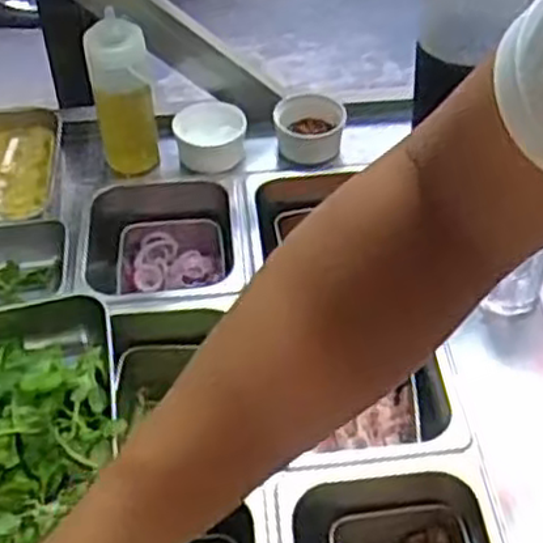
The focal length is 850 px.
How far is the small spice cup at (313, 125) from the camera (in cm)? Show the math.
Edge pixels: (309, 92), (309, 167)
True span ≈ 8.2 cm
Span in pixels = 167 − 92 = 75 px
Distance = focal length × true span / span in pixels = 850 × 8.2 / 75 = 92.9 cm
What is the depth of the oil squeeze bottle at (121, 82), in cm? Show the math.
Edge pixels: (108, 7), (142, 177)
True span ≈ 17.6 cm
Span in pixels = √((142 − 108)² + (177 − 7)²) = 173 px
Distance = focal length × true span / span in pixels = 850 × 17.6 / 173 = 86.5 cm
